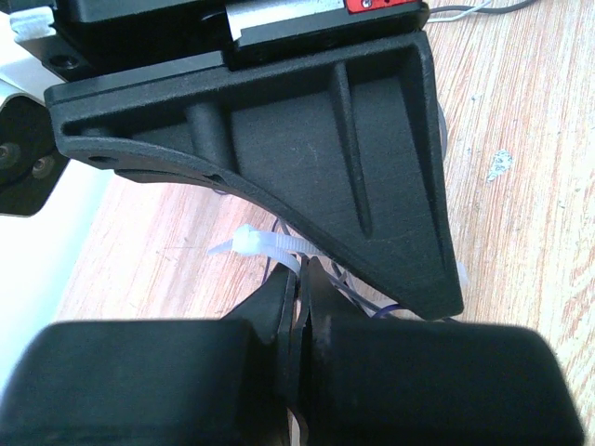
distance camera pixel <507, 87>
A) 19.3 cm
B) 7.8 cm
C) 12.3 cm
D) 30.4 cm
A)
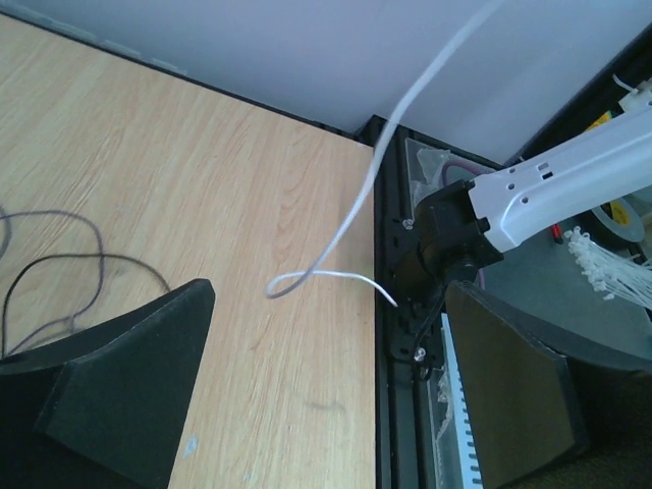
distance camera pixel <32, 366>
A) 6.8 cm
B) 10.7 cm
A)
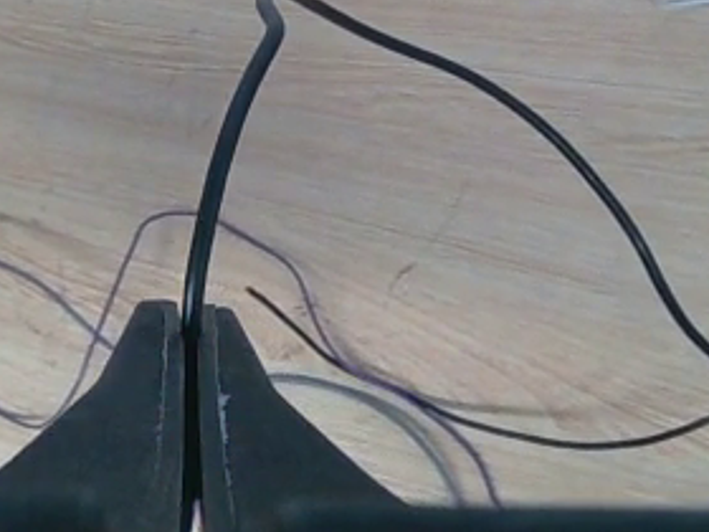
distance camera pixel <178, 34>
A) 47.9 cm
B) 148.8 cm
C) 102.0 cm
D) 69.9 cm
A)
